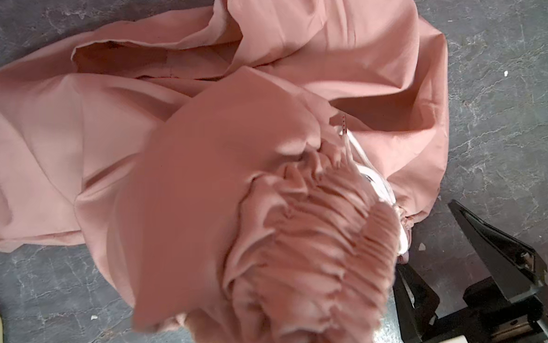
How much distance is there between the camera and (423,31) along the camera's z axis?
0.321m

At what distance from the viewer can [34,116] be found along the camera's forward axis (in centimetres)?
27.8

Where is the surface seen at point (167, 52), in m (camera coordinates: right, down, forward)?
(-0.108, -0.115, 0.334)

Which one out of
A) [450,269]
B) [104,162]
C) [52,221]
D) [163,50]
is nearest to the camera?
[104,162]

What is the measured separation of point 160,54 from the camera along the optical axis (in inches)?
13.21

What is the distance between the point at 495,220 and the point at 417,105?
0.609 ft

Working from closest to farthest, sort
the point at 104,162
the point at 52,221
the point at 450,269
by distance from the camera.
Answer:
the point at 104,162 → the point at 52,221 → the point at 450,269

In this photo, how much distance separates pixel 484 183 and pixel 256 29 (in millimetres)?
320

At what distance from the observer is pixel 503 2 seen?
0.388 m

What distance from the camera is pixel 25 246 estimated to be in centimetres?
32.9

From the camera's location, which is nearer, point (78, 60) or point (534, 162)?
point (78, 60)

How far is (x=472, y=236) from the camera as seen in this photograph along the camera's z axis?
0.236m

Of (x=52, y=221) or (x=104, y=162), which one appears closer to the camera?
(x=104, y=162)

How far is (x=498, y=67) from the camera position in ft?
1.252

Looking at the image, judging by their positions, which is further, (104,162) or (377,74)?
(377,74)

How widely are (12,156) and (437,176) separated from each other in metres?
0.393

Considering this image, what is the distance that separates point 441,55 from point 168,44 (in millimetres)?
278

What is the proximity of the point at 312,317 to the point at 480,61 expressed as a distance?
429mm

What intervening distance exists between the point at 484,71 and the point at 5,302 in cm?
57.3

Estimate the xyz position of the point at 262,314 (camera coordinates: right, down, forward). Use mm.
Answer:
(-3, 37, 89)

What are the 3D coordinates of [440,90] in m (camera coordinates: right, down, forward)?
(0.169, -0.077, 0.302)

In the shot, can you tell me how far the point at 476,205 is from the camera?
1.204 ft

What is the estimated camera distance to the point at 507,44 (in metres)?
0.385
